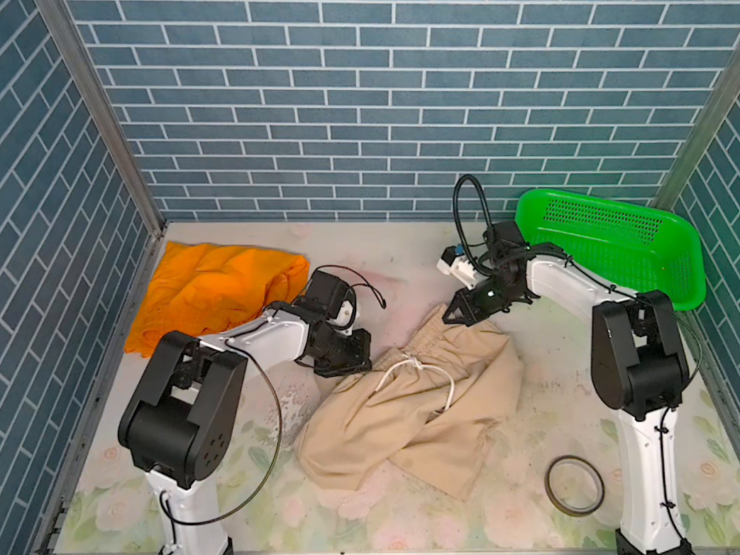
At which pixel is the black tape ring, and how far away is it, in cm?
(551, 499), 83.7 cm
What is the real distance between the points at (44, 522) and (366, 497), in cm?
53.8
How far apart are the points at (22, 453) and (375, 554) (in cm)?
57.4
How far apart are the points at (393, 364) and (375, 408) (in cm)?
9.3
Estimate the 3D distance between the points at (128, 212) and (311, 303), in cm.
62.4
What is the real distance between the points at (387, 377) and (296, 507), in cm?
25.3
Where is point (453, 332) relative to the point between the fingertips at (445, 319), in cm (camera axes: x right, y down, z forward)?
1.3, 2.3, -1.8
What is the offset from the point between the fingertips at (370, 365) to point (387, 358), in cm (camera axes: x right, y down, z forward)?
3.2, -1.5, -0.1
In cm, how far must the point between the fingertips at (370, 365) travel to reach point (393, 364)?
5.2
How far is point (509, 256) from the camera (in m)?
0.795
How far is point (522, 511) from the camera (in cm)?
83.3
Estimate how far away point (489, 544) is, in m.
0.801
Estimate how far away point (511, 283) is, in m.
0.852
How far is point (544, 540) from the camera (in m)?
0.805
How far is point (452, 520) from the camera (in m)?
0.828
